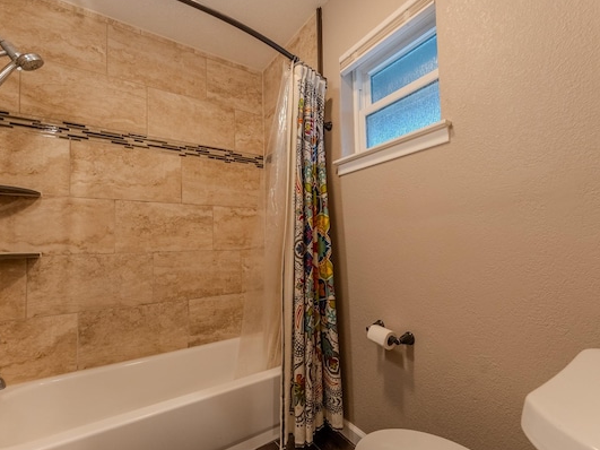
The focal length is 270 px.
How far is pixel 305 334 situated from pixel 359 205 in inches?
26.8

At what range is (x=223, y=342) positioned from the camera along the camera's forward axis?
195 centimetres

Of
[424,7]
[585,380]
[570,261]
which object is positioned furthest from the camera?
[424,7]

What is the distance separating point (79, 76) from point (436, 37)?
190cm

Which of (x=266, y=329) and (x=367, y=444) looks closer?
(x=367, y=444)

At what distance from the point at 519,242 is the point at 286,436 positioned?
1286 millimetres

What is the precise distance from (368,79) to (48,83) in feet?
5.72

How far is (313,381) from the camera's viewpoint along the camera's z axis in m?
1.31

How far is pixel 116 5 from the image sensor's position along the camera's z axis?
5.55 feet

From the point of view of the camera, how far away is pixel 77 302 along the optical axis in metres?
1.62

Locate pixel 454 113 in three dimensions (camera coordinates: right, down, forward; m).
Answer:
(0.57, -0.40, 0.96)

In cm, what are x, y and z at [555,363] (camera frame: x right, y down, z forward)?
(73, 39, 71)

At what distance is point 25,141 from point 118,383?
1.38m

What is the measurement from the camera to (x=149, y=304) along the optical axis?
179 cm

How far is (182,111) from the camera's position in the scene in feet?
6.41

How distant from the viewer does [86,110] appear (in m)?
1.69

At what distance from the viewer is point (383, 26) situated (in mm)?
1221

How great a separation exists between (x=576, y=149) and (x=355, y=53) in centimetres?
107

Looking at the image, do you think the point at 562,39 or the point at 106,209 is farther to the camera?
the point at 106,209

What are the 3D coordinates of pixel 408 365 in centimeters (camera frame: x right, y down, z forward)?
(46, 59, 110)

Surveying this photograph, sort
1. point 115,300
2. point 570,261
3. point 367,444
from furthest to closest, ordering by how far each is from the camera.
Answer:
point 115,300 > point 367,444 > point 570,261

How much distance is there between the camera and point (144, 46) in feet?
6.14

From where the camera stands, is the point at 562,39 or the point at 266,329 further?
the point at 266,329
